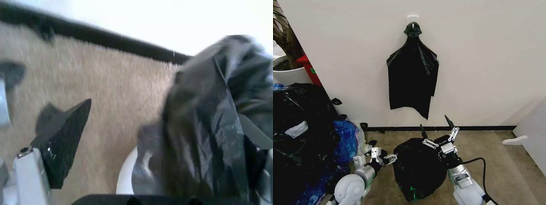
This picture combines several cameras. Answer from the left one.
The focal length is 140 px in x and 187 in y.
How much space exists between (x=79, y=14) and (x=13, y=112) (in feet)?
0.818

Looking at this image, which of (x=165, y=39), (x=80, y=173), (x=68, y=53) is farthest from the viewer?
(x=165, y=39)

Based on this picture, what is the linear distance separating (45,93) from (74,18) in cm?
18.2

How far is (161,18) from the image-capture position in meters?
0.457

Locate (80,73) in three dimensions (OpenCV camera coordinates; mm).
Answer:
(-165, -67, 406)

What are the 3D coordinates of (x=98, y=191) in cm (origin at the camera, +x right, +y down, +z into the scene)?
(-8.5, 15.2, 32.0)

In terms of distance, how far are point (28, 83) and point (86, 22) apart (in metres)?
0.203

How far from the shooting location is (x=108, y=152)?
363mm

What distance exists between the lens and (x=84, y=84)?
0.402m

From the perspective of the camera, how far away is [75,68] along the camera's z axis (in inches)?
15.91

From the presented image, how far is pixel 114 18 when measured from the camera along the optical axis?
0.421m

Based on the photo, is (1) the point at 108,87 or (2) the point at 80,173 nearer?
(2) the point at 80,173

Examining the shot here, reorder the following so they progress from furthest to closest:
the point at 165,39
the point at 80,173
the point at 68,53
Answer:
the point at 165,39
the point at 68,53
the point at 80,173

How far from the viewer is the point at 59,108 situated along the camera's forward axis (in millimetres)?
346

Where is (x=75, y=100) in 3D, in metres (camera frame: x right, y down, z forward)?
(-0.163, -0.008, 0.373)

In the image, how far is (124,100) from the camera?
448mm

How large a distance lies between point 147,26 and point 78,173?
1.279 feet

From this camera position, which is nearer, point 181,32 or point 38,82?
point 38,82

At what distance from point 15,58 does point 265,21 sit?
885 millimetres

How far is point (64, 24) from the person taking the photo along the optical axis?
0.399m

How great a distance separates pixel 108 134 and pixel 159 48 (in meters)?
0.332

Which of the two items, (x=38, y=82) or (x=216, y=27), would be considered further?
(x=216, y=27)

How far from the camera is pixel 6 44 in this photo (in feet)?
1.114
